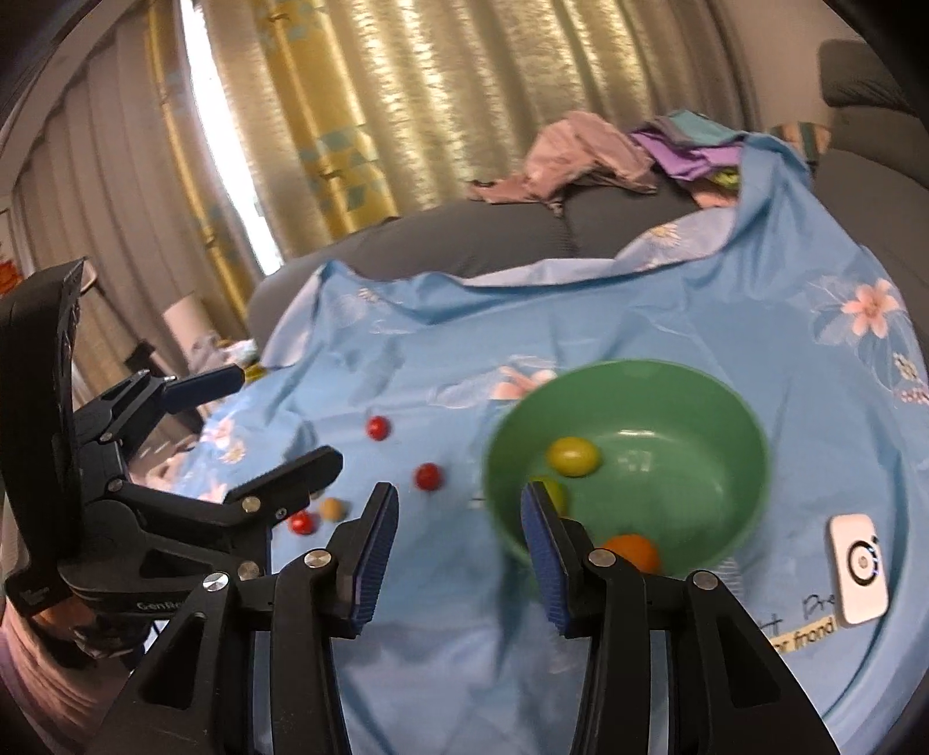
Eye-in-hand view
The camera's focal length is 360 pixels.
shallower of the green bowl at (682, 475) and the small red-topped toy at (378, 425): the green bowl
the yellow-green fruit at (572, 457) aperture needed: 34 millimetres
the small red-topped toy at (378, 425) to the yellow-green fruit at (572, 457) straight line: 239 millimetres
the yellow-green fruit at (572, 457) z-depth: 291 millimetres
